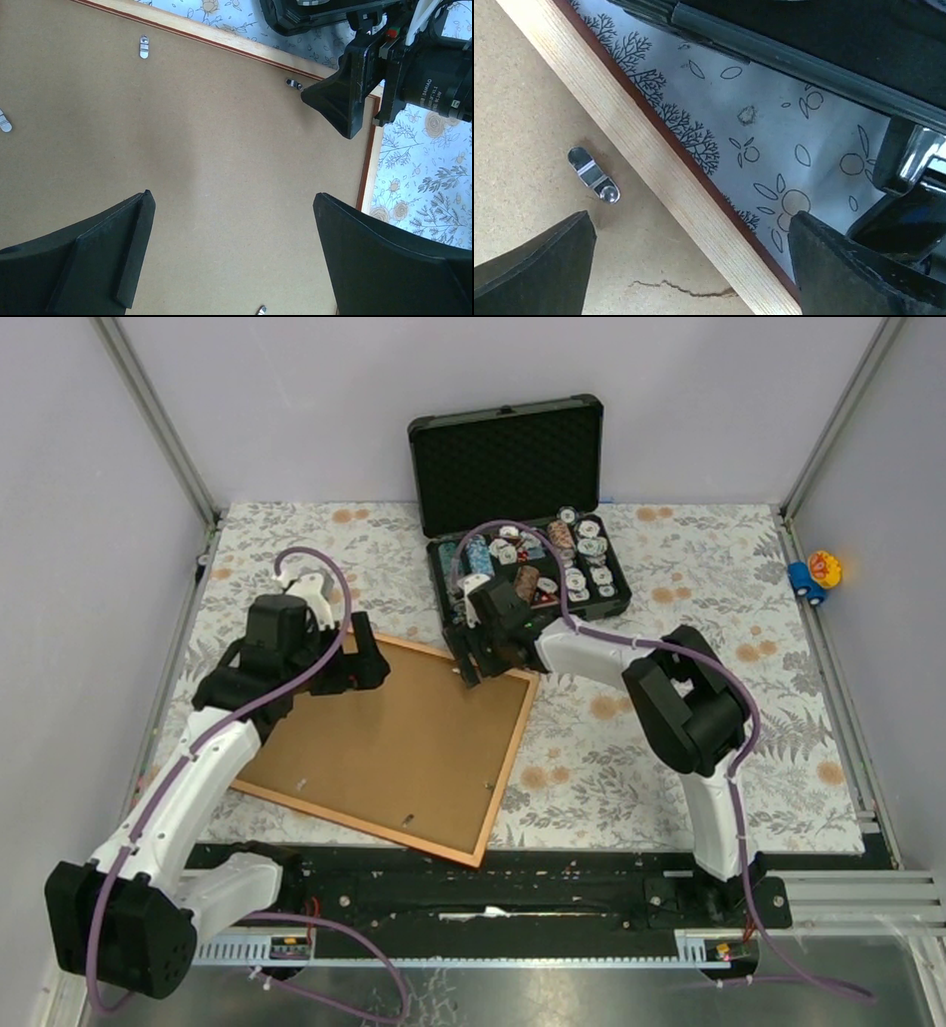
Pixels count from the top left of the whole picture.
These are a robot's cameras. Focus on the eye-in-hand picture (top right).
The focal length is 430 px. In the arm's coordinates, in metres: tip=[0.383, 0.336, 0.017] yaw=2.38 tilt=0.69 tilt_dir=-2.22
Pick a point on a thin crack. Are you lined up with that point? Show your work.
Thin crack: at (679, 288)
Going straight down, the gripper lands at: (689, 221)
Error right in the picture ≈ -0.005 m
Error up in the picture ≈ -0.031 m
Picture right, in the arm's axes = (cos(yaw), sin(yaw)) = (cos(2.38), sin(2.38)) = (-0.724, 0.690)
Picture up, in the arm's axes = (-sin(yaw), cos(yaw)) = (-0.690, -0.724)
Move = error right × picture right + error up × picture up = -0.005 × (-0.724, 0.690) + (-0.031) × (-0.690, -0.724) = (0.025, 0.019) m
Target = tip + move = (0.383, 0.336) + (0.025, 0.019) = (0.408, 0.355) m
Length of the move = √(0.025² + 0.019²) = 0.031 m
Lined up (within 0.02 m)? 0.031 ≥ 0.02, so no
